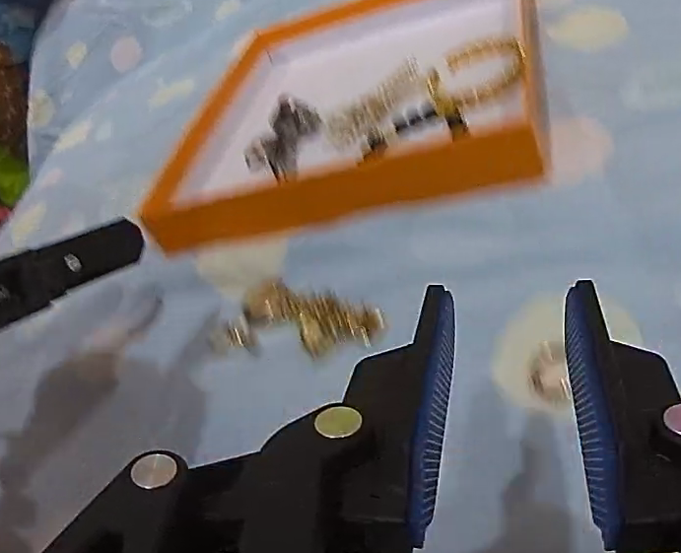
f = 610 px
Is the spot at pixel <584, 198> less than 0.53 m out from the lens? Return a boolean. true
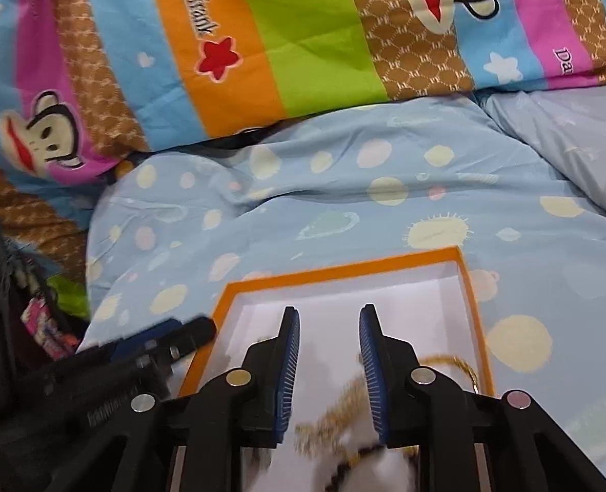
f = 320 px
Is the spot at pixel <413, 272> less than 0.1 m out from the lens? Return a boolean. false
